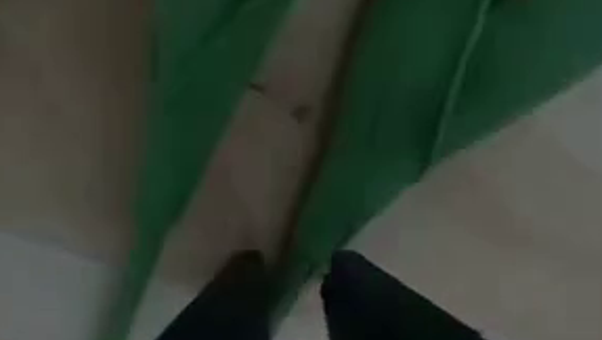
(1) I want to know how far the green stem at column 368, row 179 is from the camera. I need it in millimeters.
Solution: 102 millimeters.
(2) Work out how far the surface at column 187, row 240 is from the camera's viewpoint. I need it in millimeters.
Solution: 100 millimeters.
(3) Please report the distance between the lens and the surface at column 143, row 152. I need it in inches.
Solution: 3.6 inches.
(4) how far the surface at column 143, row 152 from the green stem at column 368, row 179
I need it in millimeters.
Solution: 33 millimeters.
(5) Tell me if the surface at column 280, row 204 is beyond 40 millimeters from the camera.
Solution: Yes.
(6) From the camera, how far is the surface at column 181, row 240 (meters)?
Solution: 0.100 meters.
